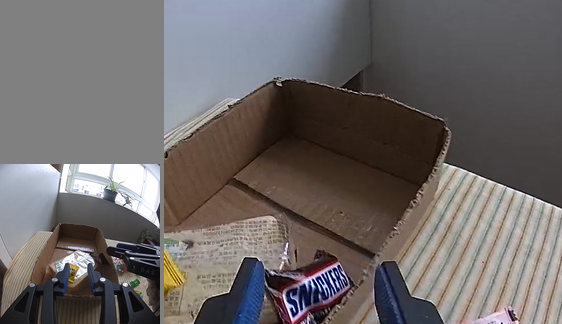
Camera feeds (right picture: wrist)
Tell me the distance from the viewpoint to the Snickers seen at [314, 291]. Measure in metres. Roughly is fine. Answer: ~0.15 m
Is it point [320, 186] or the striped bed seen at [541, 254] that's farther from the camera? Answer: Point [320, 186]
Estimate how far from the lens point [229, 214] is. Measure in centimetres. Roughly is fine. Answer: ~25 cm
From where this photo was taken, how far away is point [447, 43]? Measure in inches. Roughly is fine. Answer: ~25 in
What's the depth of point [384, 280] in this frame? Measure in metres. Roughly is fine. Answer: ~0.10 m
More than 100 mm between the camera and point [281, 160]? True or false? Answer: True
